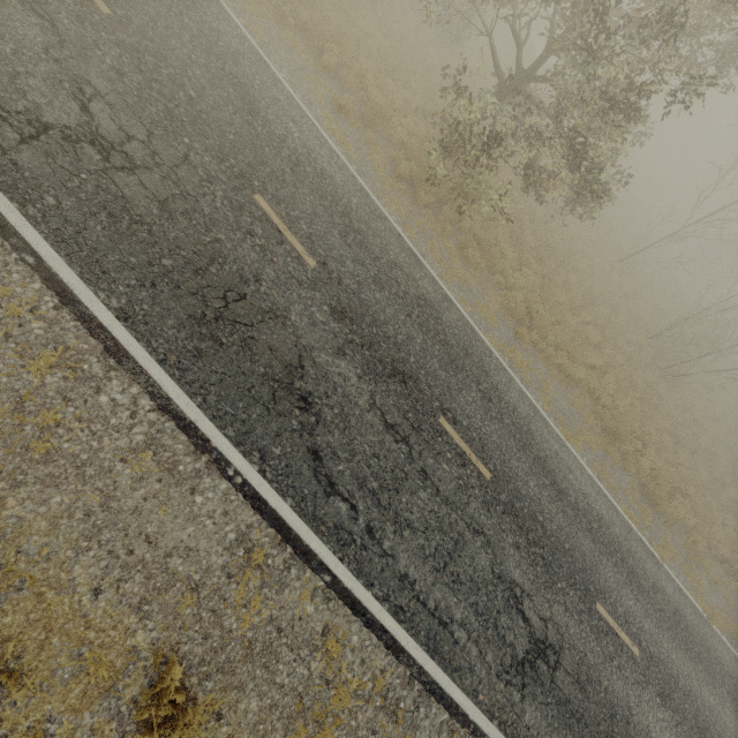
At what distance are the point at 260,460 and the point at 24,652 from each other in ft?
9.49

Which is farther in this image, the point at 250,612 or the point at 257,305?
the point at 257,305

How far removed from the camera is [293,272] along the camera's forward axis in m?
7.04

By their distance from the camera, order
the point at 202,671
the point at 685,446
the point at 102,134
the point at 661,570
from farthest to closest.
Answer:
the point at 685,446
the point at 661,570
the point at 102,134
the point at 202,671

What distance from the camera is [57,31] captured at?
6051 mm

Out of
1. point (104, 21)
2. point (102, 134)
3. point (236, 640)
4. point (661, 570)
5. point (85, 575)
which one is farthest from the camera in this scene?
point (661, 570)

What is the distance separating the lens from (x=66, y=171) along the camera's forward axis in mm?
5336

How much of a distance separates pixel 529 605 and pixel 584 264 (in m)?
16.0

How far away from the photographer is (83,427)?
450cm

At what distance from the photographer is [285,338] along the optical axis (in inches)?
252

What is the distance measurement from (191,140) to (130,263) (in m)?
3.06

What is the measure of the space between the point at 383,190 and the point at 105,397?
886 centimetres

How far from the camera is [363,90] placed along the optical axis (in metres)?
12.4

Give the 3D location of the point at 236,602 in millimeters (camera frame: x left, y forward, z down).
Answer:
(1681, 4699, 2974)

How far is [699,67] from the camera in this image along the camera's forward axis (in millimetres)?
11008

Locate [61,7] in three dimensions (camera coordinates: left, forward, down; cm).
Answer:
(522, 627, -615)

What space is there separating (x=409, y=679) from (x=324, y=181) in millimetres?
9836

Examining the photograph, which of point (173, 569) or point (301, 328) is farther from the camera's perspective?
point (301, 328)

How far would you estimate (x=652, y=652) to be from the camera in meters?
9.15

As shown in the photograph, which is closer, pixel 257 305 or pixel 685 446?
pixel 257 305

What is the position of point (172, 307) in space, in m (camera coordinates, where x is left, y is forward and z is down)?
(2.93, 5.49, -0.92)

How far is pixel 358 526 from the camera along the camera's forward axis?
19.4 feet
